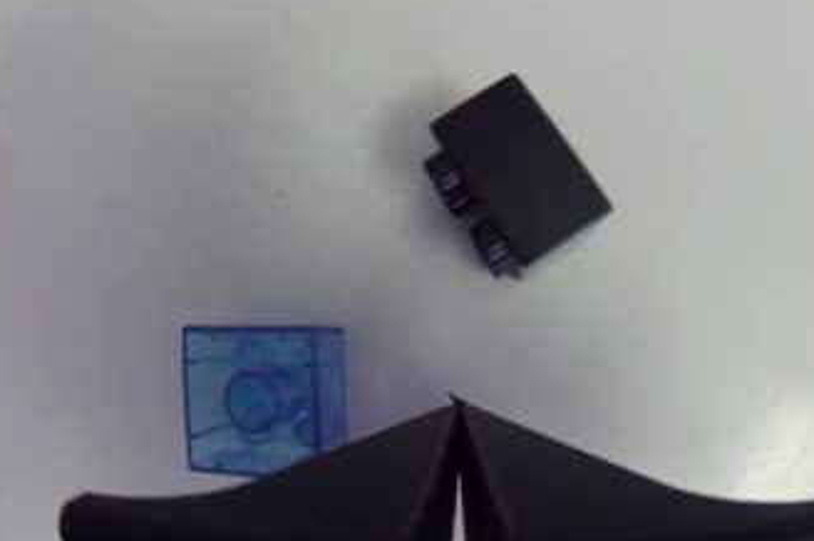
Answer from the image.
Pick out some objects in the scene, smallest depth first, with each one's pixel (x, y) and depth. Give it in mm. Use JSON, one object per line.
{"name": "black rectangular toy brick", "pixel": [502, 157], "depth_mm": 96}
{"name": "blue translucent toy brick", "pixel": [259, 400], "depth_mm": 110}

